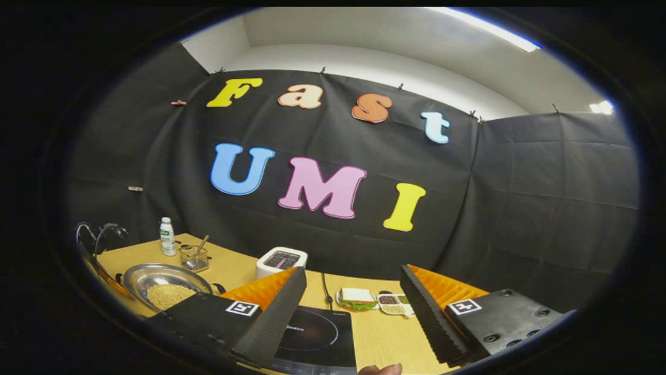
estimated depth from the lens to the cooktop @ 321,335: 294 mm.
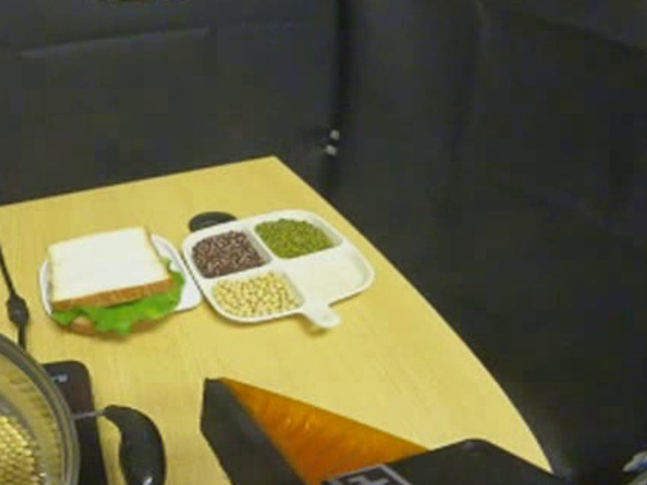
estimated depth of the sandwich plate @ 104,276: 332 mm.
